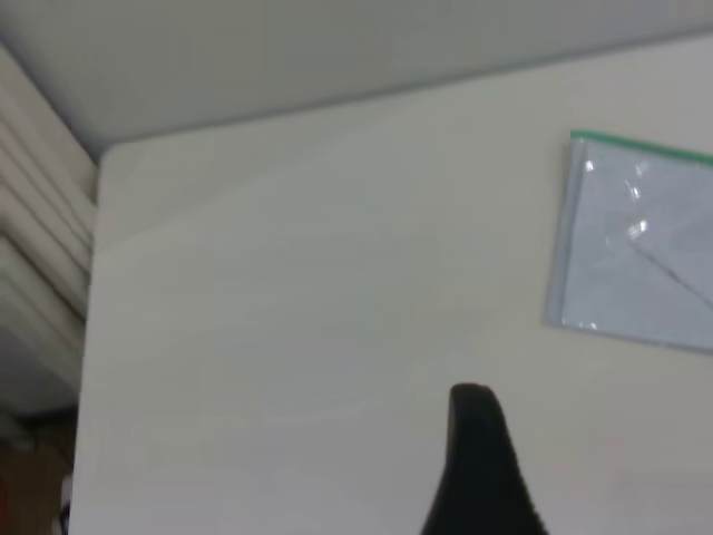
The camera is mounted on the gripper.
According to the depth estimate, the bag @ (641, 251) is 0.693 m from the camera.
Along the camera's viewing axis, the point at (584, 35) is 0.820 m out.
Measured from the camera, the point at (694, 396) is 0.617 m away.
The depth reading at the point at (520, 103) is 0.806 m.
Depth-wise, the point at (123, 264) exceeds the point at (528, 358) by 0.099 m.
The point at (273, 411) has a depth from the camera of 0.648 m.
